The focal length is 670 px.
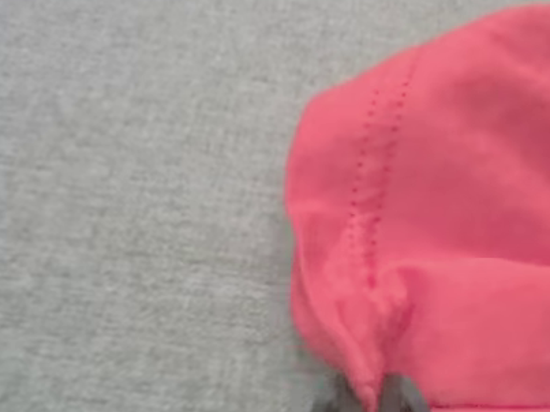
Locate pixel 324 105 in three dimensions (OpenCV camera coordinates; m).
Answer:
(0.010, -0.018, 0.131)

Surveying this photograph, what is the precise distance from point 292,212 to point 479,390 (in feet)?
0.15

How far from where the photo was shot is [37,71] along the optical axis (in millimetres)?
161

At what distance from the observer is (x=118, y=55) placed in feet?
0.55

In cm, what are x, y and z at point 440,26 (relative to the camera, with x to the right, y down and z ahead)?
(4.4, -4.7, 18.4)

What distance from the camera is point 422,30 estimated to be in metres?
0.18

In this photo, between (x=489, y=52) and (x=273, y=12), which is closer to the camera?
(x=489, y=52)

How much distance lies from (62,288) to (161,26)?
3.27 inches

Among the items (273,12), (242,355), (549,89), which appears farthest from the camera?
(273,12)

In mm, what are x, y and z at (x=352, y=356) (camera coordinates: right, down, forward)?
(12, 23, 100)

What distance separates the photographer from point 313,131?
5.08 inches

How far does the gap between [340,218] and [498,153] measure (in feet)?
0.11

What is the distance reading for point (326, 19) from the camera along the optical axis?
0.18 metres

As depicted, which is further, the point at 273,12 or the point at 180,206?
the point at 273,12

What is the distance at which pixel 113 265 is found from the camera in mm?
120

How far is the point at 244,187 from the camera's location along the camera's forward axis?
135mm

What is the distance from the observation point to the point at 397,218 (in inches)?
4.81

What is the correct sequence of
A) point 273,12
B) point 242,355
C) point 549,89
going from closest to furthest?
point 242,355 → point 549,89 → point 273,12

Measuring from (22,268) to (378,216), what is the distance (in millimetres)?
62

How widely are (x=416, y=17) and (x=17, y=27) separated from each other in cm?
9.9

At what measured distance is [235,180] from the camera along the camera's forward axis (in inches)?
5.37

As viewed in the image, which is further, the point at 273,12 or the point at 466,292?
the point at 273,12
